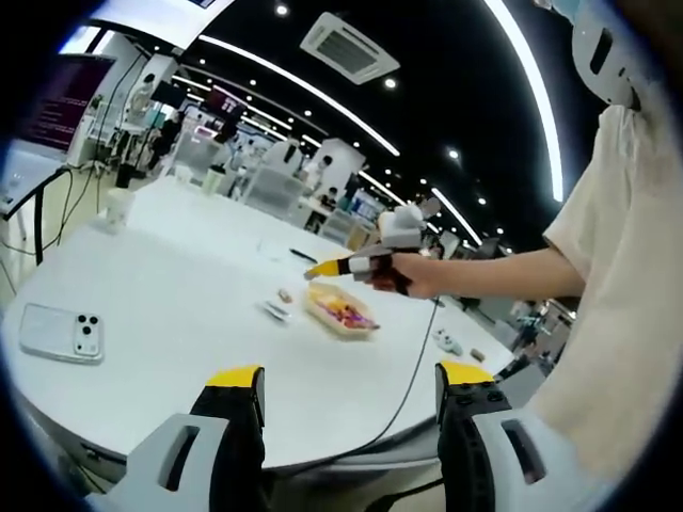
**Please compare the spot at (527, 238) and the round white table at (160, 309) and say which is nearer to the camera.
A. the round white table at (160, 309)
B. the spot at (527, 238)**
A.

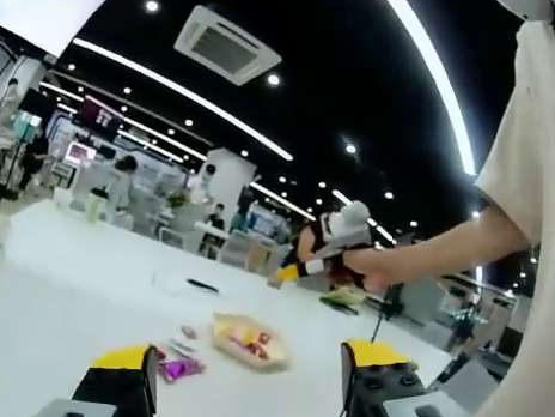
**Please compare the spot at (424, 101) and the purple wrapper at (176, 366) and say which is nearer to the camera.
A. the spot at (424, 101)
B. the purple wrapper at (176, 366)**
B.

